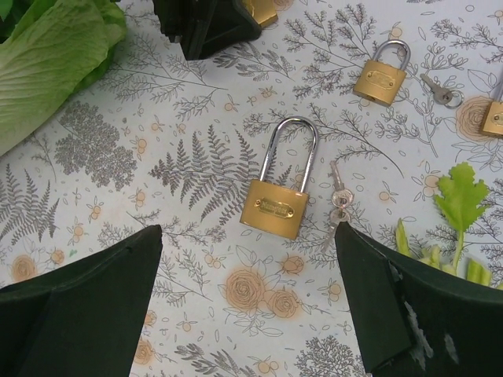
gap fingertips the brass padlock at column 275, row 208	14.3 cm
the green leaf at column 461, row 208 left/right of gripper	Right
